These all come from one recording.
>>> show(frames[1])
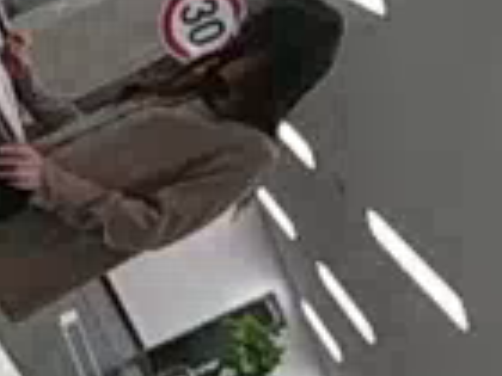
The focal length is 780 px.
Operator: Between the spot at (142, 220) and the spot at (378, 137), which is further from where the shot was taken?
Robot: The spot at (378, 137), I'd say.
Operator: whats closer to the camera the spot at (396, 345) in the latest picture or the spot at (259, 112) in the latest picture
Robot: I'd say the spot at (259, 112) in the latest picture.
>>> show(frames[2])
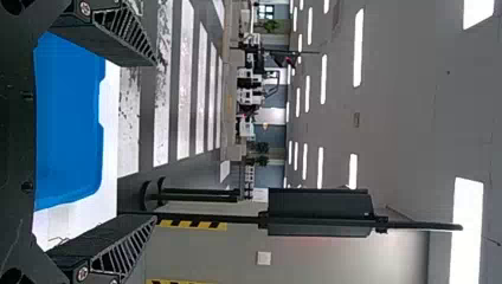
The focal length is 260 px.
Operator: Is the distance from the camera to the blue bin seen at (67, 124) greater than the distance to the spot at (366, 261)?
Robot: no
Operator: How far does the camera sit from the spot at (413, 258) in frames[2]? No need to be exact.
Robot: Its depth is about 238 centimetres.
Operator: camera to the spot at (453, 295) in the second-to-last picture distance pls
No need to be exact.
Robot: It's about 544 centimetres away.
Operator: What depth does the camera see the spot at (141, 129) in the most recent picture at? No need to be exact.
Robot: That's 235 centimetres.
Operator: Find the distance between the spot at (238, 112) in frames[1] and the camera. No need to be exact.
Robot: 155 centimetres from the camera.
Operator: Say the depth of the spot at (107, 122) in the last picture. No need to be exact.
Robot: Depth: 59 centimetres.
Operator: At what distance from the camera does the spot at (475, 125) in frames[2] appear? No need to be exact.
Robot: About 190 centimetres.
